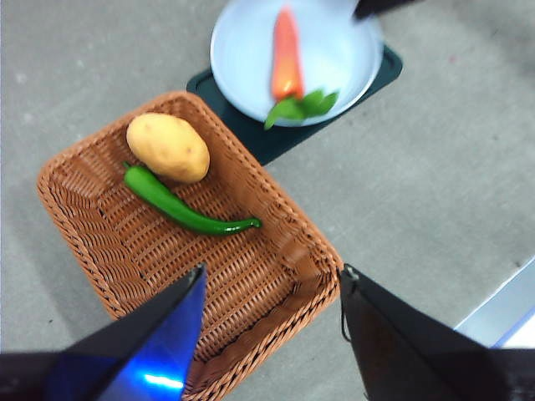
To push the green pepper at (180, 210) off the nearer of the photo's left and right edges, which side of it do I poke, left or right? Right.
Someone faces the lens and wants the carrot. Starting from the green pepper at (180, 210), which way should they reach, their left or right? Left.
